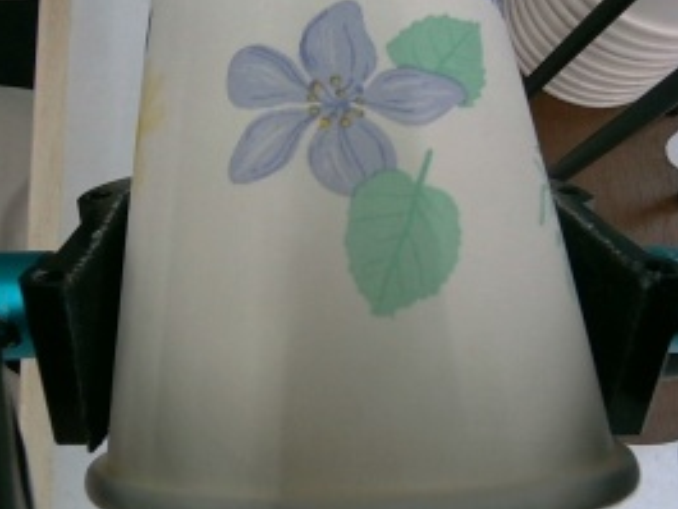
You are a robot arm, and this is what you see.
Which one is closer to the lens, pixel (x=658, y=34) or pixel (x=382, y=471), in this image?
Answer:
Looking at pixel (x=658, y=34) and pixel (x=382, y=471), the camera sits closer to pixel (x=382, y=471).
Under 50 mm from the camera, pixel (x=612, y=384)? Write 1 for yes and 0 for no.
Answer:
0
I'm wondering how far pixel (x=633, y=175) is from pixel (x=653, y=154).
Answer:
Measured in 3D, the distance from pixel (x=653, y=154) to pixel (x=633, y=175) is 13 mm.
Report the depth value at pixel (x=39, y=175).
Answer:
From where the picture was taken, pixel (x=39, y=175) is about 200 mm away.
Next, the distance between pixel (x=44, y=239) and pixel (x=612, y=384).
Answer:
In the real scene, pixel (x=44, y=239) and pixel (x=612, y=384) are separated by 186 mm, point to point.
